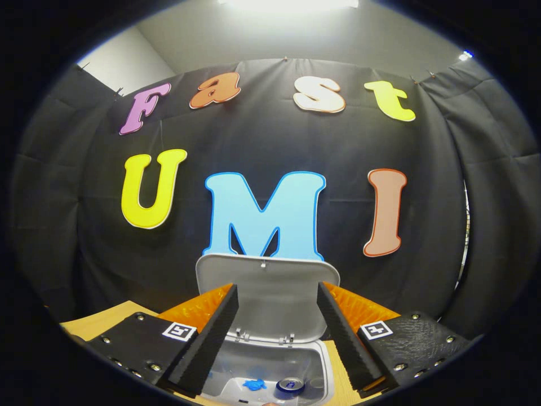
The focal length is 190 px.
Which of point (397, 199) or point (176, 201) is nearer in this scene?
point (397, 199)

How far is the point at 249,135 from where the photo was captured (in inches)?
20.39

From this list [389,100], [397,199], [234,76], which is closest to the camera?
[397,199]

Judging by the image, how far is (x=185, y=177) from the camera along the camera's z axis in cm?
51.7

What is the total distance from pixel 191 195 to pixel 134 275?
45.5cm

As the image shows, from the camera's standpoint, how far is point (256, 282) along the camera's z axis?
0.210 meters

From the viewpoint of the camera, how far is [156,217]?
50.1 centimetres

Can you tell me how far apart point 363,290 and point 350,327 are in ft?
1.630

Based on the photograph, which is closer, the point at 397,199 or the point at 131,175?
the point at 397,199

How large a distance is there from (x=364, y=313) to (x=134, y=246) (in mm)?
719

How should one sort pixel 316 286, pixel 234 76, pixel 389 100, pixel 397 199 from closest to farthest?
pixel 316 286 < pixel 397 199 < pixel 389 100 < pixel 234 76

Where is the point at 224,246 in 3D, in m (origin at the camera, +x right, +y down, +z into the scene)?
(-0.129, 0.135, 0.474)

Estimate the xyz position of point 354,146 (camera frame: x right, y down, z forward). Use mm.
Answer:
(251, -195, 478)

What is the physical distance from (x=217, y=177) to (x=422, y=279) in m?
0.789

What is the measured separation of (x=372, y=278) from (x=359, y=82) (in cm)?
87.3

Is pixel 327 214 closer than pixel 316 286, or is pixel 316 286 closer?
pixel 316 286

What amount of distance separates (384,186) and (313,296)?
16.52 inches

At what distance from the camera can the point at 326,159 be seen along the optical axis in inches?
18.87

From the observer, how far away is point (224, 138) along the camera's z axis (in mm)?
525

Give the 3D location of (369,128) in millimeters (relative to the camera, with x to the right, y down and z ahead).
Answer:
(326, -287, 485)

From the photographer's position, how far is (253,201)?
47.6 centimetres

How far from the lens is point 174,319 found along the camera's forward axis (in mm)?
73

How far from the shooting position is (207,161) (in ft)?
1.695
